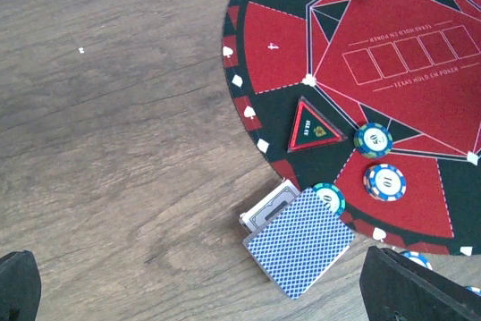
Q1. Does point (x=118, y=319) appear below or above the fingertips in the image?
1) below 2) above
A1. 1)

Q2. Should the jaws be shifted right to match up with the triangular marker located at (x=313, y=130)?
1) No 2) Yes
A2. 2)

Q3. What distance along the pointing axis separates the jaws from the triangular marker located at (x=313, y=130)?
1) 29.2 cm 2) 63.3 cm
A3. 1)

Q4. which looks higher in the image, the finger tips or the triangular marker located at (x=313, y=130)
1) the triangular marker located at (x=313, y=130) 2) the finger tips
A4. 1)

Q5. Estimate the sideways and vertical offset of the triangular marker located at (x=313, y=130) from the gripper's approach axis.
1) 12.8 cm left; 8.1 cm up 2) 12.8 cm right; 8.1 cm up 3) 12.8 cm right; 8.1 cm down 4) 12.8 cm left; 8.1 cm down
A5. 3)

